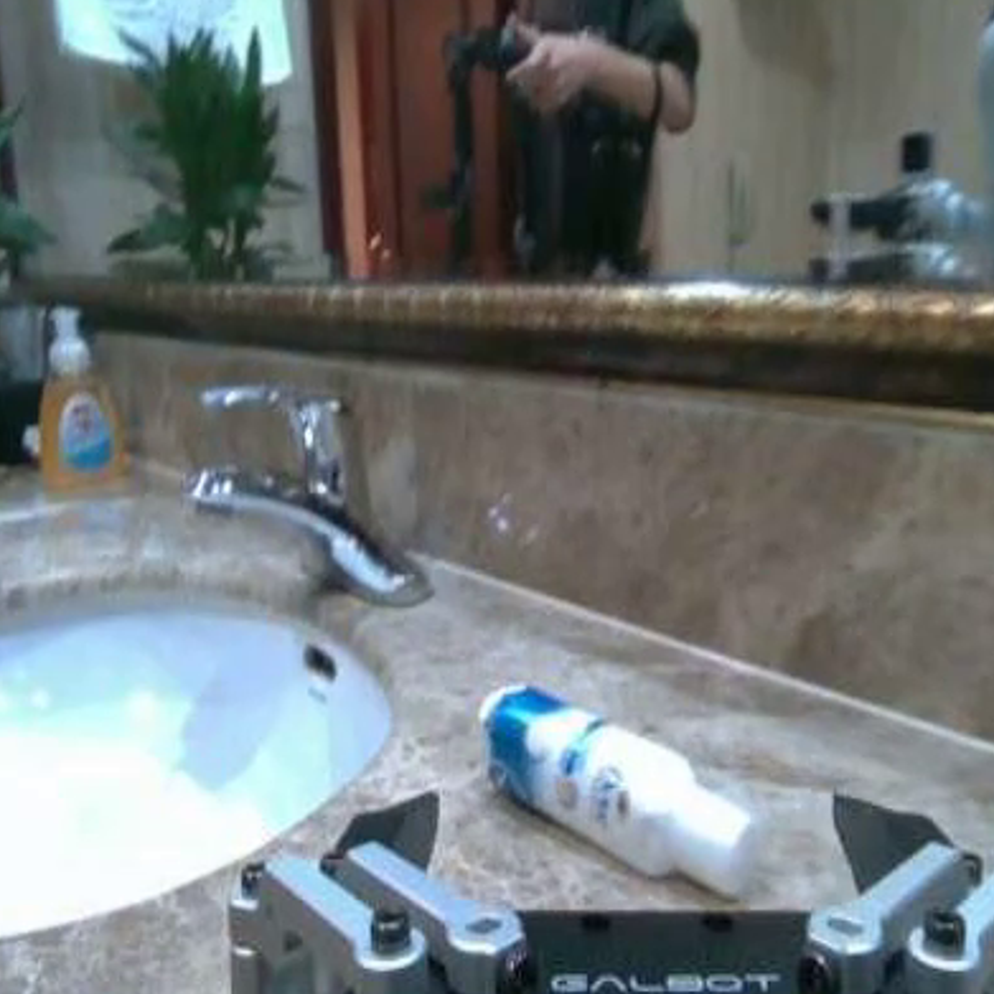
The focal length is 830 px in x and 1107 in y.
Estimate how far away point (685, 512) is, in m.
0.541
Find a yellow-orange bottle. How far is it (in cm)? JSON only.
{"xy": [77, 410], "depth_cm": 100.1}
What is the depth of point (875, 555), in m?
0.458
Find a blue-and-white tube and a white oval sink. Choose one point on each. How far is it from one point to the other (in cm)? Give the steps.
Blue-and-white tube: at (613, 786), depth ≈ 35.6 cm
White oval sink: at (31, 791), depth ≈ 48.1 cm
Offset in the image plane ≈ 33.7 cm
Depth offset = 48.1 − 35.6 = 12.5 cm
Total distance = √(offset in the image plane² + depth offset²) = √(33.7² + 12.5²) = 35.9 cm
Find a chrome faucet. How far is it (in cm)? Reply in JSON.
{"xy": [313, 504], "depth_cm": 62.7}
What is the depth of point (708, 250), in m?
2.156
